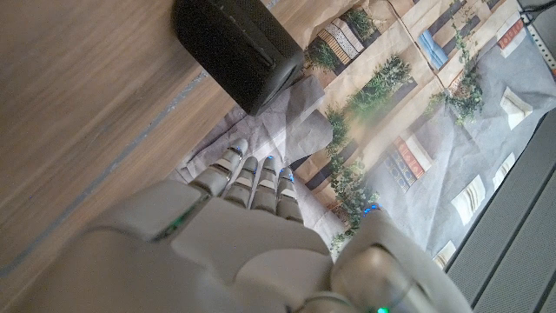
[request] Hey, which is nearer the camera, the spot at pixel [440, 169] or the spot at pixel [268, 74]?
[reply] spot at pixel [268, 74]
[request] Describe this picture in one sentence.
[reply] A pale robotic hand reaches over a wooden surface toward a crumpled sheet printed with shelves and greenery, with a black box-like object nearby.
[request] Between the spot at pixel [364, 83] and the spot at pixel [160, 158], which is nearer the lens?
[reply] spot at pixel [160, 158]
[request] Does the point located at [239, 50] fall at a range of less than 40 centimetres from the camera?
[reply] yep
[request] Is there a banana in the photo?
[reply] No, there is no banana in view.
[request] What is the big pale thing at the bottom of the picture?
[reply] It is a robotic hand with jointed fingers.
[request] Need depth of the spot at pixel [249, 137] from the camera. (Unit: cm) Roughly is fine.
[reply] 55
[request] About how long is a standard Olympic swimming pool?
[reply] An Olympic swimming pool is 50 metres long.
